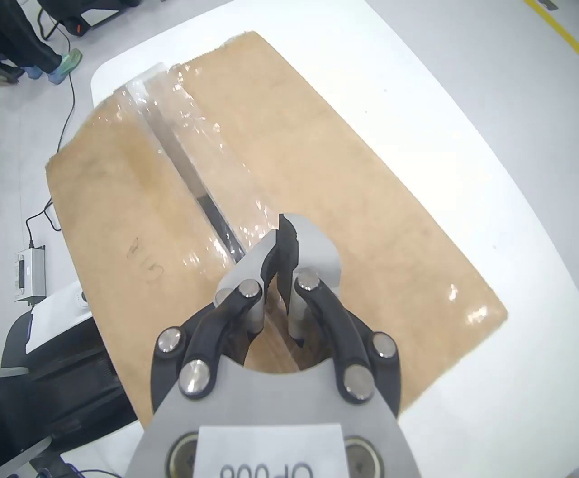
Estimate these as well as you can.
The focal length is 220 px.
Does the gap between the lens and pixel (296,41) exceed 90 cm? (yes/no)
no
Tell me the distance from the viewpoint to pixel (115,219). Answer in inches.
6.5 in
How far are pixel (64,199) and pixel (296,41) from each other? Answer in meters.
0.449 m
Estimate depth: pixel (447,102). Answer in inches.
12.9 in
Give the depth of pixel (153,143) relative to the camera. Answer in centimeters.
16.9 cm
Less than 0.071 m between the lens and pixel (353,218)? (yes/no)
no
